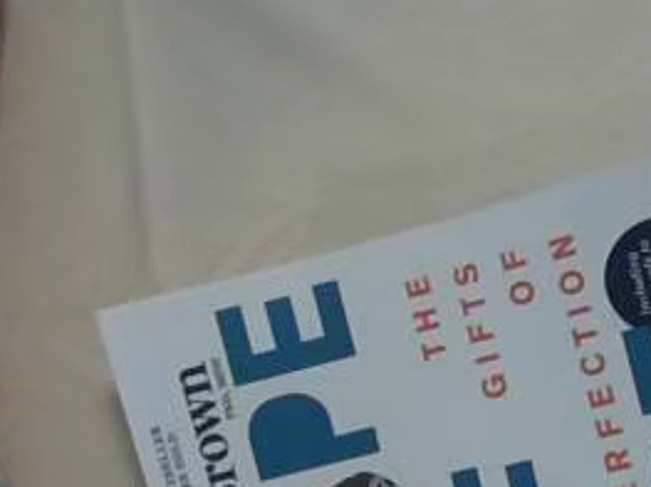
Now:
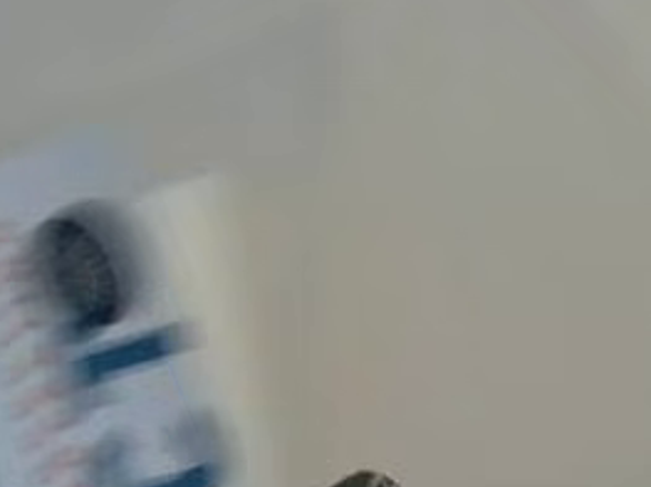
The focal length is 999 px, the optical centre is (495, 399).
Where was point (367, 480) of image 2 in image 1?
on the gripper
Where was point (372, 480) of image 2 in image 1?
on the gripper
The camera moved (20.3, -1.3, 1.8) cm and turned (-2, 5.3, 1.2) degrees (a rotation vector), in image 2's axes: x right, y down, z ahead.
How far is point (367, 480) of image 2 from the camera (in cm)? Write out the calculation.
In image 1: it moves with the camera, so can't triangulate
Depth ≈ 10.3 cm
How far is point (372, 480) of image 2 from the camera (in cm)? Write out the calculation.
In image 1: it moves with the camera, so can't triangulate
Depth ≈ 10.4 cm
